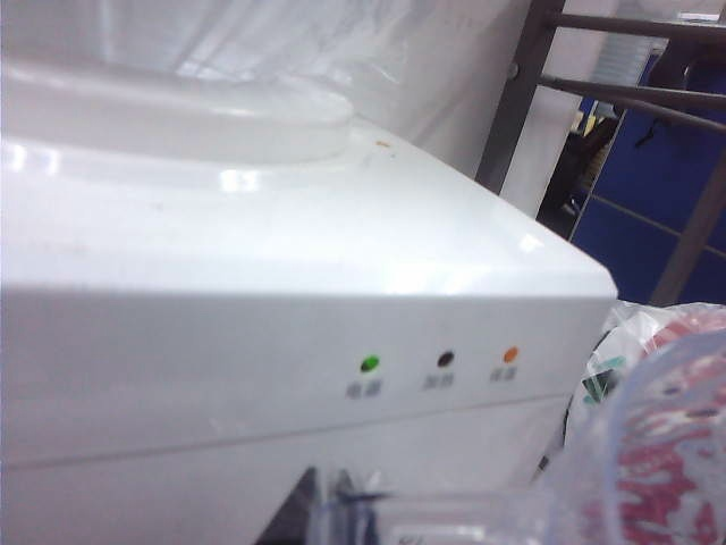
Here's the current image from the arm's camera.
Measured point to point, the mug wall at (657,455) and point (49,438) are 6.0 inches apart.
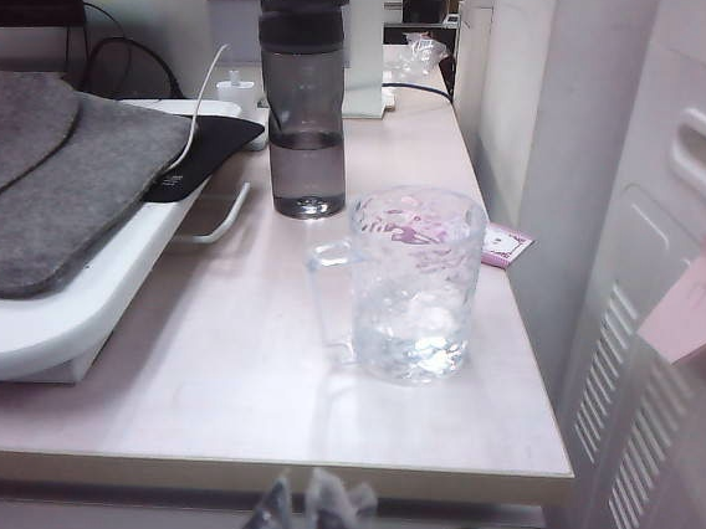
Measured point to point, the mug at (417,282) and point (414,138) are 18.4 inches apart.
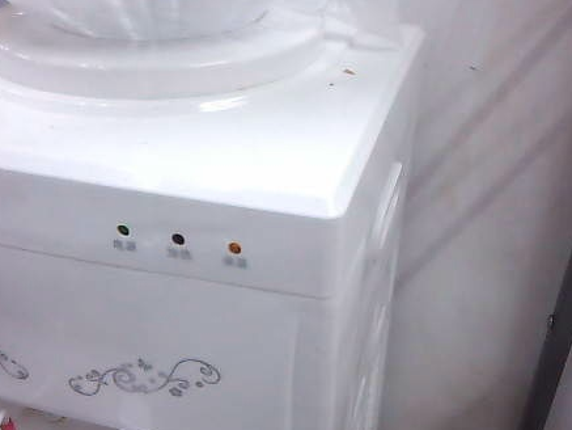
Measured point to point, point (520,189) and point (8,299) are 15.7 inches apart.
